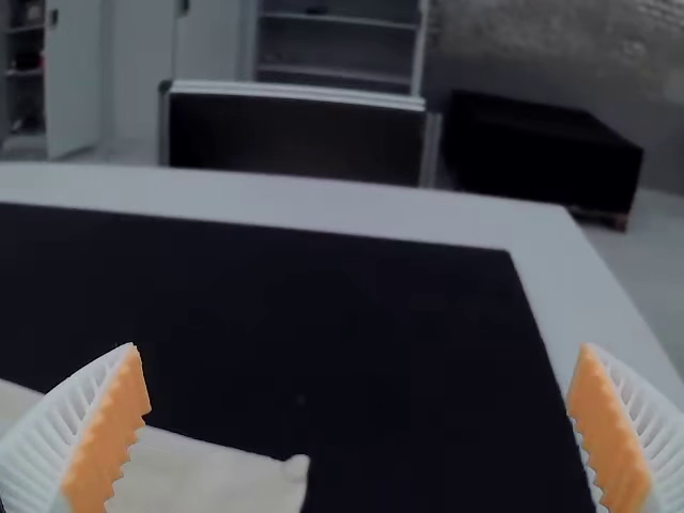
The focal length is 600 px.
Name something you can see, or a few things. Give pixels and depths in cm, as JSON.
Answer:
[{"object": "towel", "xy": [214, 475], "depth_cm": 41.3}]

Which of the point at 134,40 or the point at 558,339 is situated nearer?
the point at 558,339

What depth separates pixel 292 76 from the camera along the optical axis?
3.68 m

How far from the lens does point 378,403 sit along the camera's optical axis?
0.52 m

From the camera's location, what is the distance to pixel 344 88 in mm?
3671

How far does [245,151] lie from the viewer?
1650 mm

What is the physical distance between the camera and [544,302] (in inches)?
28.48

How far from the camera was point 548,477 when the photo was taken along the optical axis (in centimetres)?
43.9

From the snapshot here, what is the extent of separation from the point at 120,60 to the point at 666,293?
351.2 cm

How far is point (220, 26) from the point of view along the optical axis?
3.26 m

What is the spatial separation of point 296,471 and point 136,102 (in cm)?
364.7

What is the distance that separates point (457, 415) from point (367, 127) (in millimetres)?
1195

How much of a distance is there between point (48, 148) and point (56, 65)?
551mm

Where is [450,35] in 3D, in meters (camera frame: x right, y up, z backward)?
(0.691, 1.590, -3.741)

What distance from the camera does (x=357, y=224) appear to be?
2.940ft

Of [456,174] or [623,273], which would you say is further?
[456,174]

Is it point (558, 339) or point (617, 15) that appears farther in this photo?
point (617, 15)

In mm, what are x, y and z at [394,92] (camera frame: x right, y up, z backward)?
(287, 1116, -3642)
